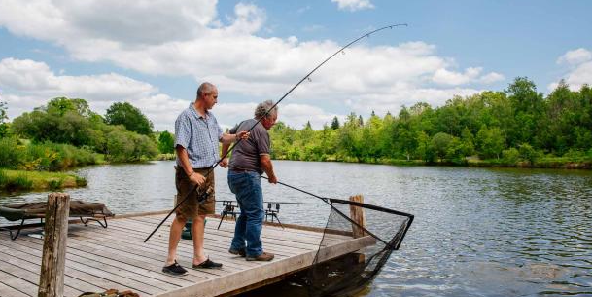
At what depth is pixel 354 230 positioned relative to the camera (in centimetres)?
756

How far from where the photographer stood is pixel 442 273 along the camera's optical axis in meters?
10.3

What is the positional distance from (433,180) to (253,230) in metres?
40.4

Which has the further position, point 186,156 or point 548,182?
point 548,182

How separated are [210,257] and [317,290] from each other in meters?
1.73

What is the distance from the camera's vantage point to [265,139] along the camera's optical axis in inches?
238

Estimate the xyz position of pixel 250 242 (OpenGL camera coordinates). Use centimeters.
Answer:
(-66, -135, -645)

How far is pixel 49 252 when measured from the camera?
13.9 ft

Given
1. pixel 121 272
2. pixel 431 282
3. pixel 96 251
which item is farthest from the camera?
pixel 431 282

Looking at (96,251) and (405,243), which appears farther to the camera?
(405,243)

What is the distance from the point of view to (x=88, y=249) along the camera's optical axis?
281 inches

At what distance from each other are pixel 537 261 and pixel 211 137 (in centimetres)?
984

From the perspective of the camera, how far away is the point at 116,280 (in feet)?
17.8

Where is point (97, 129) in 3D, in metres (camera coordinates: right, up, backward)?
(-34.76, 3.24, -78.72)

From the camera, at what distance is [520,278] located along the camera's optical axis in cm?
991

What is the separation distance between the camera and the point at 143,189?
3255 cm

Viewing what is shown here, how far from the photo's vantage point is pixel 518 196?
27.7 m

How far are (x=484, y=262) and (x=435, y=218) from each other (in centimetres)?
781

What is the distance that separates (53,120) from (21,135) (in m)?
4.84

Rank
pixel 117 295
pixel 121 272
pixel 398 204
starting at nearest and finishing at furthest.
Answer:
pixel 117 295 → pixel 121 272 → pixel 398 204

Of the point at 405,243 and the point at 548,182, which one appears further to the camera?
the point at 548,182

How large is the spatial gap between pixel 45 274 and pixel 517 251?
12.2 m

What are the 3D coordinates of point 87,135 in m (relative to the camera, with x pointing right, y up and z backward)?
(-33.13, 2.02, -71.54)
